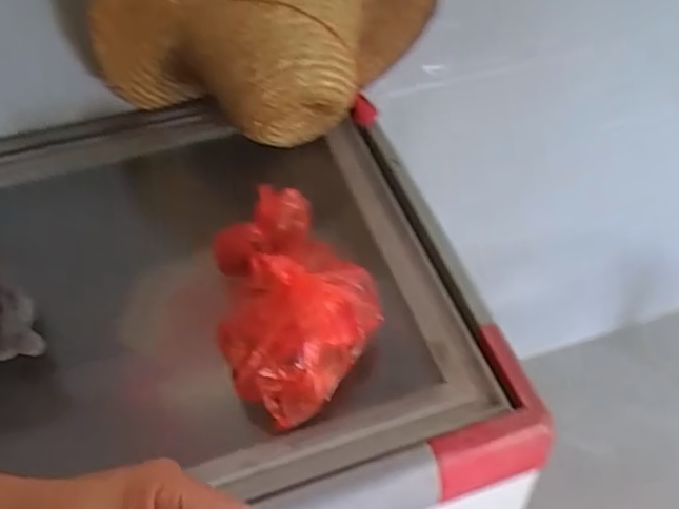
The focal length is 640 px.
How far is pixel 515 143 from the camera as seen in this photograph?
1102 millimetres

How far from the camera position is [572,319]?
1.456m

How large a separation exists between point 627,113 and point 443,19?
44.8cm

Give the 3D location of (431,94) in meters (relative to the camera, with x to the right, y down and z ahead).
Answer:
(0.138, -0.242, 0.963)

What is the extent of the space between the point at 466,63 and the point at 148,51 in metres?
0.451

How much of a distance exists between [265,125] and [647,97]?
73.0cm

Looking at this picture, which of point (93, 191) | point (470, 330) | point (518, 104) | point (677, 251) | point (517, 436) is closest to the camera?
point (517, 436)

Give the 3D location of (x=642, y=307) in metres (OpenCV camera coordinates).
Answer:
(0.715, 0.125, 1.477)

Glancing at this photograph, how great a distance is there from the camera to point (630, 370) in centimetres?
136.3

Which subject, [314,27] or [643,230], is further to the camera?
[643,230]

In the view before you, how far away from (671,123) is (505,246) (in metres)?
0.376

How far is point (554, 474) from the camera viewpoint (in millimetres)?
1272

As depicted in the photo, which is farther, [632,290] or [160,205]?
[632,290]

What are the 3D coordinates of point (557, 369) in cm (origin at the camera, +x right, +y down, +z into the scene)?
(48.1, 25.5, 139.5)

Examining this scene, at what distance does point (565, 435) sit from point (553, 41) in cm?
81.1

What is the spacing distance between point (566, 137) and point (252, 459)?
2.856ft

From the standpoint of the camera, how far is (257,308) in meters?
0.499

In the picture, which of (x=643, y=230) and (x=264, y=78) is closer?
(x=264, y=78)

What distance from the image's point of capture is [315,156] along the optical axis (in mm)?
698

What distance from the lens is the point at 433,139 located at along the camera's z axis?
105.7 centimetres

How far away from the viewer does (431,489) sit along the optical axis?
0.467 metres

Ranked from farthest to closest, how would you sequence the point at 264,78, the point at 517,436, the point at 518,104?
the point at 518,104 → the point at 264,78 → the point at 517,436

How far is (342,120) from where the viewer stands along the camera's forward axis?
71.1cm
